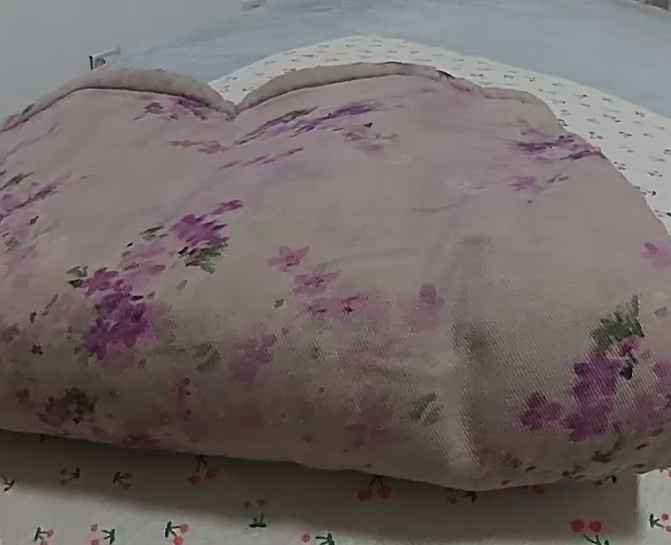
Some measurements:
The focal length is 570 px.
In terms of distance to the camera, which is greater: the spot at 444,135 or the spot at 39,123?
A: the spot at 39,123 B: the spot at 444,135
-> A
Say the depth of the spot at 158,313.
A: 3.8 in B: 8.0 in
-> B
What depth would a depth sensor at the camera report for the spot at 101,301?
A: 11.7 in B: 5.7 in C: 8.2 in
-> C
